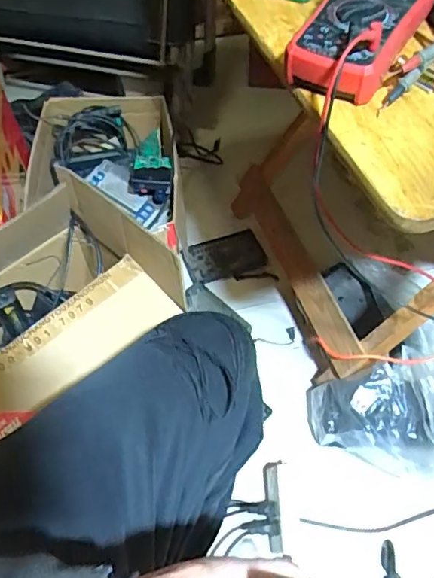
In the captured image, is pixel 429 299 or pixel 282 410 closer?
pixel 429 299

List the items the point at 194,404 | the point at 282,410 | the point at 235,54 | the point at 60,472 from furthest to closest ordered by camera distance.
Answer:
the point at 235,54
the point at 282,410
the point at 194,404
the point at 60,472

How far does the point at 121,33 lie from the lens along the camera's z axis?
1.034m

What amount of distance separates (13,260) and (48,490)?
37.8 cm

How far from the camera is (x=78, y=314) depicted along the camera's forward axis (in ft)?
2.061

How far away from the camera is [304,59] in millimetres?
448

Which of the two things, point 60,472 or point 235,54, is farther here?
point 235,54

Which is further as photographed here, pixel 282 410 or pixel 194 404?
pixel 282 410

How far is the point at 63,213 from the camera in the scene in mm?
689

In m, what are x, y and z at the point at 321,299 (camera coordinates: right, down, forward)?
(0.173, 0.017, 0.849)

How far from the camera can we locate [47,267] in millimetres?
732

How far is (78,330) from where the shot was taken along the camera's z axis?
24.49 inches

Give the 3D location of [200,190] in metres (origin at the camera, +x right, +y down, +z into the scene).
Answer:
(-0.036, -0.222, 1.151)

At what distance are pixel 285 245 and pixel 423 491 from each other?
0.479 m

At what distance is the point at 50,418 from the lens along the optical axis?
445mm

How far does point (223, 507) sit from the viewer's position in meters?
0.526

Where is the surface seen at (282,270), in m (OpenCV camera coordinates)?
(0.128, -0.036, 0.995)

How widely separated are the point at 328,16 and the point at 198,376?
34.7 centimetres

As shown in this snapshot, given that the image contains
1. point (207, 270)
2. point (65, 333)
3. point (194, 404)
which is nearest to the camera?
point (194, 404)

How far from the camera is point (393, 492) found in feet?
2.599

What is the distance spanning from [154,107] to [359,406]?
71.2 cm

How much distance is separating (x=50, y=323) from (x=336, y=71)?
16.47 inches
